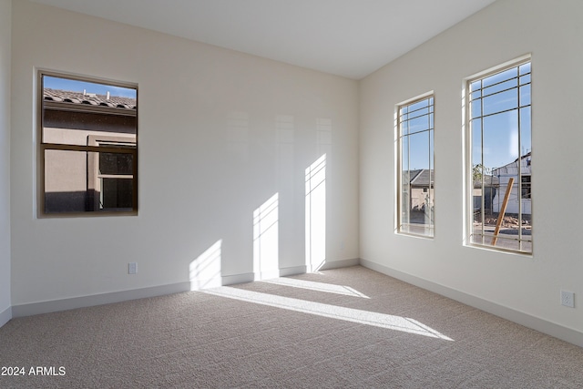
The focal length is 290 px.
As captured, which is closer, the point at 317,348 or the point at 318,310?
the point at 317,348

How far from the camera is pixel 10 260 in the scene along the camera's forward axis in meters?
2.82

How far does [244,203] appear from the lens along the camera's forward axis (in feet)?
13.0

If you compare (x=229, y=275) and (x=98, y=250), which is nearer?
(x=98, y=250)

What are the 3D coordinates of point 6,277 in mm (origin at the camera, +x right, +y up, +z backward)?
(-2715, -791, -2752)

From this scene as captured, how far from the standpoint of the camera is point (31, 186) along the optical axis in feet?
9.45

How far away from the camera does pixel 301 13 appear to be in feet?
10.2

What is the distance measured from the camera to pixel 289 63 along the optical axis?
14.1ft

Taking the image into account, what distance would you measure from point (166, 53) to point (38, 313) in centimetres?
314

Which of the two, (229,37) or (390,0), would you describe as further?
(229,37)

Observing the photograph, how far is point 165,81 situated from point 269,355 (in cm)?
319

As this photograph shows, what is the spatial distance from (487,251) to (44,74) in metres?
4.97

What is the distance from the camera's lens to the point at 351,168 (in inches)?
192

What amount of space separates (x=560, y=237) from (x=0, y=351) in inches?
181

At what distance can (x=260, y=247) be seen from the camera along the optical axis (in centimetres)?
409

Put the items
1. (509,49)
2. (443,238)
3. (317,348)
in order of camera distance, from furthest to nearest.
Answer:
(443,238) → (509,49) → (317,348)

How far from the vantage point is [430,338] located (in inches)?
96.3

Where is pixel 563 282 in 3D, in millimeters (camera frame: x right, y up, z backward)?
(2278, -740, -2418)

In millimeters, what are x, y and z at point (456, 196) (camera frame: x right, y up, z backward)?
(1900, -21, -3316)

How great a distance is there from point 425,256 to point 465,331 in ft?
4.04

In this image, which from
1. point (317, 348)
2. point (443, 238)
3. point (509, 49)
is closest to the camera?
point (317, 348)

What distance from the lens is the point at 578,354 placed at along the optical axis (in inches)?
86.4

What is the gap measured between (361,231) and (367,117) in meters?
1.91
